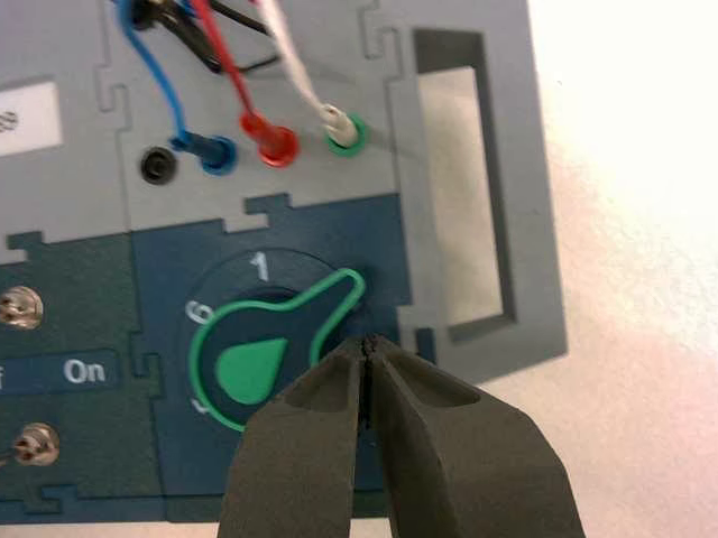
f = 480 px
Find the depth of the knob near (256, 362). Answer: about 14.3 cm
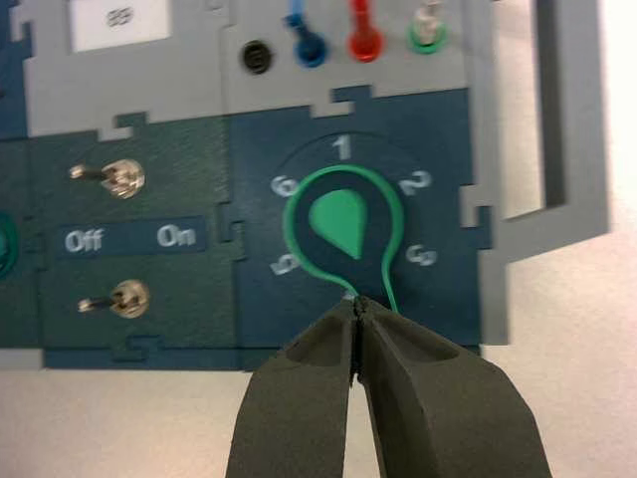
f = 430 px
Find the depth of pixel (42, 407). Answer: about 30.5 cm
